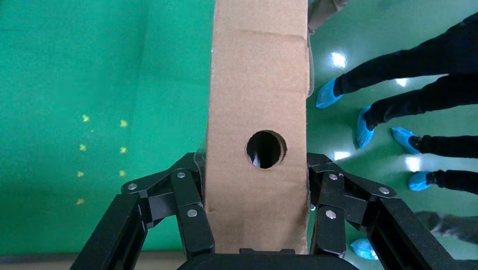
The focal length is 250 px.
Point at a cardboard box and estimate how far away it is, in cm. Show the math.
Position in the image: (256, 205)
Opposite edges: (208, 125), (306, 127)
Size in pixels = sqrt((306 - 208)^2 + (127 - 125)^2) = 98 px
Actual size: about 4.8 cm
Distance = focal length * actual size / size in pixels = 250 * 4.8 / 98 = 12.2 cm
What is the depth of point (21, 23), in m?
0.483
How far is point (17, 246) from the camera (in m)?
0.421
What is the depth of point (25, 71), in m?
0.469
